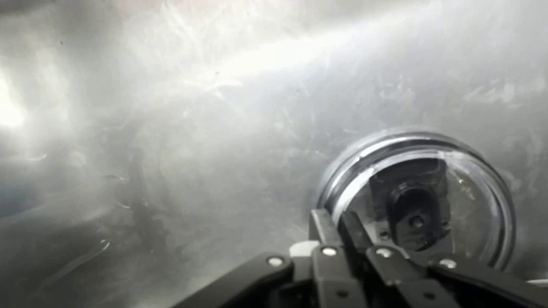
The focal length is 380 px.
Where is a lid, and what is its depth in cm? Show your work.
Location: (425, 193)
Edge pixels: (336, 158), (514, 229)
Size in pixels = √((514 - 336)² + (229 - 158)²) = 192 px
Actual size ≈ 8.9 cm
Distance = focal length × actual size / size in pixels = 380 × 8.9 / 192 = 17.6 cm
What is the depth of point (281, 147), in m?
0.181
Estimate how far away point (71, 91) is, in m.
0.180
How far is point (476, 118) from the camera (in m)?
0.171
